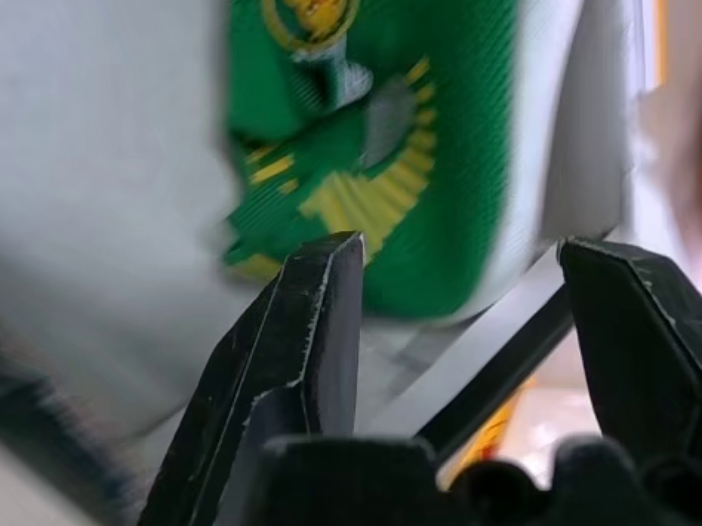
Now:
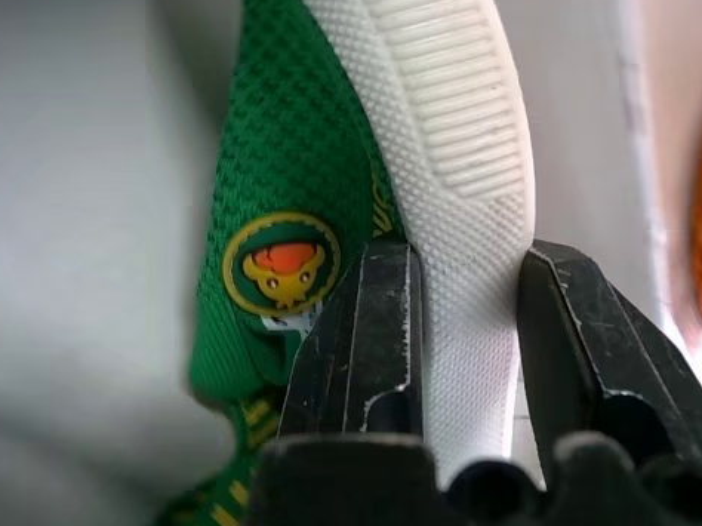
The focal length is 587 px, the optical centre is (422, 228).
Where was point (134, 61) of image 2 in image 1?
out of view
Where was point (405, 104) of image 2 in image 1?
out of view
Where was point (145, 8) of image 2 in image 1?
out of view
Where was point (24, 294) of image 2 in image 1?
out of view
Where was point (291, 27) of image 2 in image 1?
out of view
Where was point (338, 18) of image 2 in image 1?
out of view
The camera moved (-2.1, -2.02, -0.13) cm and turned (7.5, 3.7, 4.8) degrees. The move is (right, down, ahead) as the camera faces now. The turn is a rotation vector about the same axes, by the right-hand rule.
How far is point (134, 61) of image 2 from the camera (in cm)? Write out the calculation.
In image 1: out of view, so can't triangulate
Depth by eye ≈ 9.7 cm
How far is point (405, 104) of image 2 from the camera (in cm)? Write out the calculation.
In image 1: out of view, so can't triangulate
Depth by eye ≈ 7.9 cm
